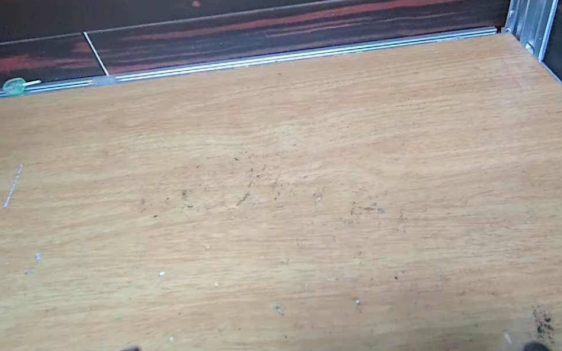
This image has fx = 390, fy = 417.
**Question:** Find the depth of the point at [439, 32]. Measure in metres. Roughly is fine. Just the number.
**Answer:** 0.45

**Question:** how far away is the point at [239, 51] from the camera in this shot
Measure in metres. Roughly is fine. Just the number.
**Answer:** 0.48

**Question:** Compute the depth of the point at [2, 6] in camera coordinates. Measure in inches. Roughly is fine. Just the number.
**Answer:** 18

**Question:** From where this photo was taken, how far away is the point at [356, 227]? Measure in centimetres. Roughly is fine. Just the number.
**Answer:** 25

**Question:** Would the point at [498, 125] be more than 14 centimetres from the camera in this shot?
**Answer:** Yes.

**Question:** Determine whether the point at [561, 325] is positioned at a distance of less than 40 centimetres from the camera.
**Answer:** Yes.

